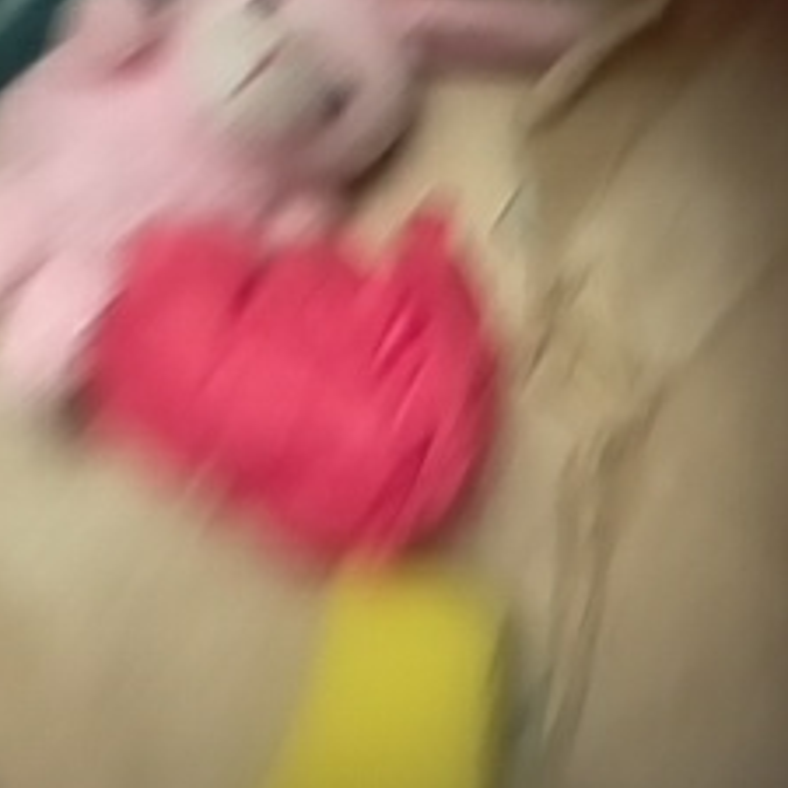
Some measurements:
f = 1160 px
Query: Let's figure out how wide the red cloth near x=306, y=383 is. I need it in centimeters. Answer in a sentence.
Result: The real width of the red cloth near x=306, y=383 is roughly 5.5 centimeters.
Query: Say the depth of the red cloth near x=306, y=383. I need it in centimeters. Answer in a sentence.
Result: The red cloth near x=306, y=383 lies at roughly 14.6 centimeters from the camera.
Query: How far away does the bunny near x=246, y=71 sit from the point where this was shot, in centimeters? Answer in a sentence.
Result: The depth of the bunny near x=246, y=71 is 15.8 centimeters.
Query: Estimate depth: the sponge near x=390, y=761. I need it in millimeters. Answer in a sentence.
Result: Measured from the camera, the sponge near x=390, y=761 is 164 millimeters away.
